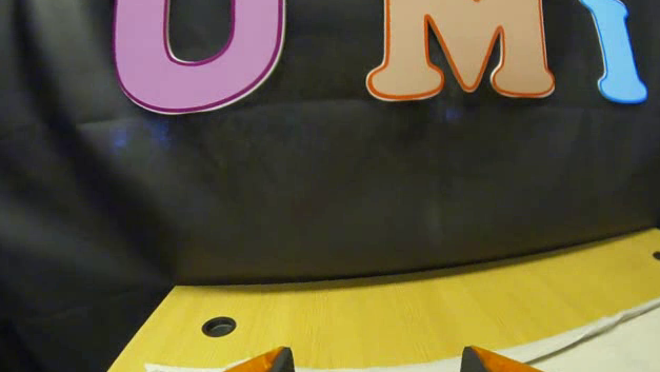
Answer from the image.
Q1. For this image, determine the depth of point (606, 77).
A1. about 439 mm

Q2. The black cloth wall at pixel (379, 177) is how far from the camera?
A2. about 458 mm

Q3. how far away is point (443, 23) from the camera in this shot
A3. about 393 mm

